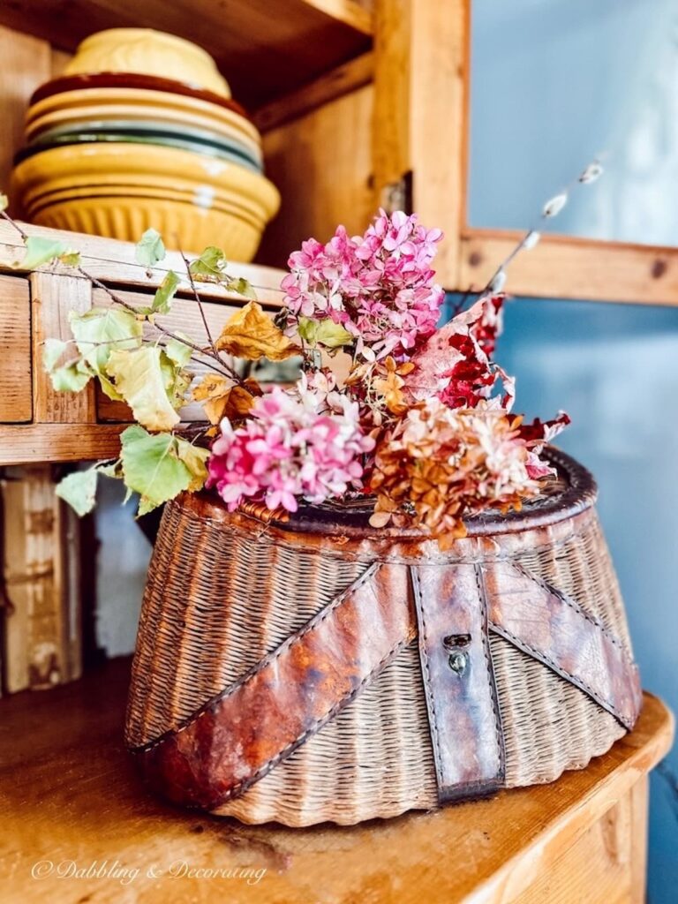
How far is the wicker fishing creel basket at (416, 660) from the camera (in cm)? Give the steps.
Endpoints: (128, 692), (643, 695)
Physical span ≈ 38.0 cm
Apparent span = √((643 − 128)² + (695 − 692)²) = 515 px
Focal length ≈ 680 px
Distance from the camera = focal length × physical span / apparent span = 680 × 38.0 / 515 = 50.2 cm
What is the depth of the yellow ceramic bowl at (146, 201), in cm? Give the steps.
Endpoints: (13, 169), (275, 216)
Physical span ≈ 29.0 cm
Apparent span = √((275 − 13)² + (216 − 169)²) = 266 px
Distance from the camera = focal length × physical span / apparent span = 680 × 29.0 / 266 = 74.1 cm
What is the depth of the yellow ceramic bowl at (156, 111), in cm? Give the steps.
Endpoints: (26, 115), (253, 124)
Physical span ≈ 23.9 cm
Apparent span = √((253 − 26)² + (124 − 115)²) = 227 px
Distance from the camera = focal length × physical span / apparent span = 680 × 23.9 / 227 = 71.6 cm
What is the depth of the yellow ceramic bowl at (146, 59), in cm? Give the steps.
Endpoints: (65, 67), (231, 92)
Physical span ≈ 18.8 cm
Apparent span = √((231 − 65)² + (92 − 67)²) = 168 px
Distance from the camera = focal length × physical span / apparent span = 680 × 18.8 / 168 = 76.1 cm
